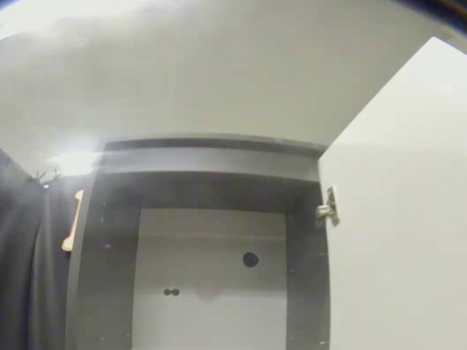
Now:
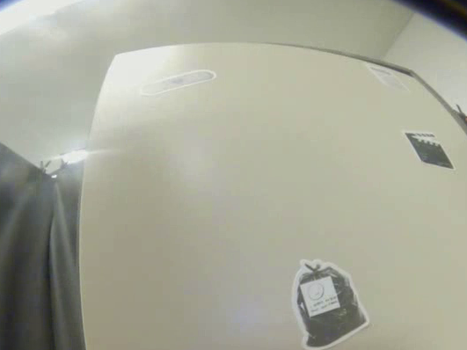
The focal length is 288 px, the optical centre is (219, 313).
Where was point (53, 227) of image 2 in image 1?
[39, 235]
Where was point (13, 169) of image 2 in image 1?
[12, 177]
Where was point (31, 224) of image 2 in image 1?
[21, 231]
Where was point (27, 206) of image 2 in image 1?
[20, 213]
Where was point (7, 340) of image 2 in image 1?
out of view
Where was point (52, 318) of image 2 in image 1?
[28, 321]
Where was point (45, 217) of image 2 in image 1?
[33, 225]
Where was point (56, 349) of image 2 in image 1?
[28, 349]
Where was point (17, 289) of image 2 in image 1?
[1, 292]
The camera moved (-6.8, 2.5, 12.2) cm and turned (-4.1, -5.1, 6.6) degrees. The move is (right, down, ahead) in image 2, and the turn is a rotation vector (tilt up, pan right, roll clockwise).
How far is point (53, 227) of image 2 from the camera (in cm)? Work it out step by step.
Match in image 1: (39, 235)
Lens distortion: too large to triangulate
Depth ≈ 90.3 cm
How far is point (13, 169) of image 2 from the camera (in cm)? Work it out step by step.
Match in image 1: (12, 177)
Lens distortion: too large to triangulate
Depth ≈ 65.4 cm
